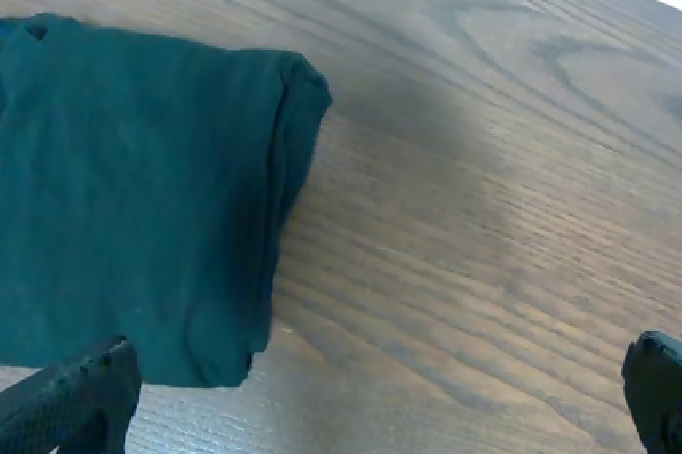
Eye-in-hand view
[INFO] the fabric near (133, 136) along-axis distance ahead of gripper: 17.9 cm
[INFO] the fabric near (133, 136) L-R distance from jaws: Left: 13.0 cm
